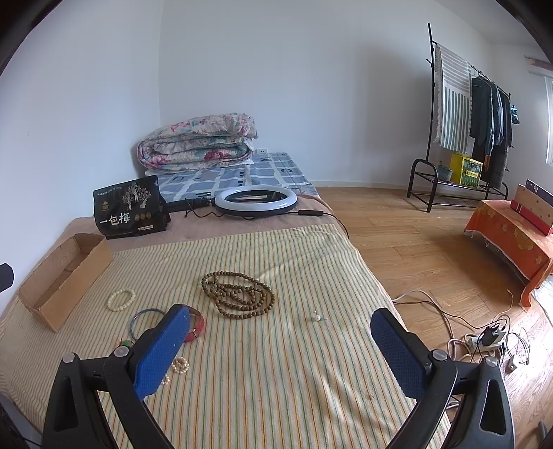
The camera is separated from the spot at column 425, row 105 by 1.52 m.
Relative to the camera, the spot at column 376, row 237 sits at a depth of 1.14 m.
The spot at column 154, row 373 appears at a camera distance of 0.06 m.
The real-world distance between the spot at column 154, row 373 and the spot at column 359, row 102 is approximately 1.99 m.
